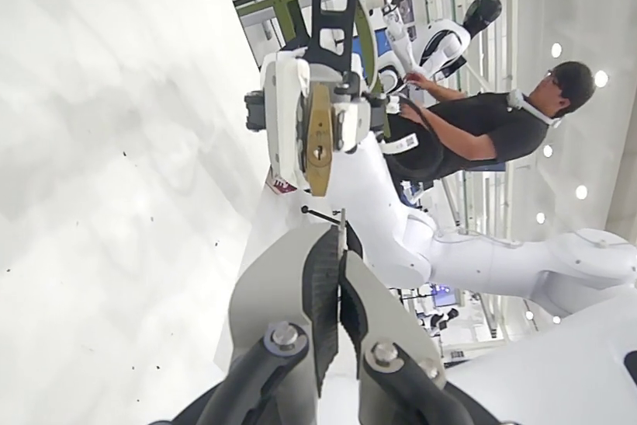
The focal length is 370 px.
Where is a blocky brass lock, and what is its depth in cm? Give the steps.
Pixel: (320, 140)
Endpoints: (318, 84), (318, 196)
Size in pixels = 196 − 84 = 112 px
Actual size ≈ 5.3 cm
Distance from the camera = focal length × actual size ÷ size in pixels = 370 × 5.3 ÷ 112 = 17.5 cm
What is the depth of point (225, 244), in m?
0.431
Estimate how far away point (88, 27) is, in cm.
27.4
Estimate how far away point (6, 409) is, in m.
0.177
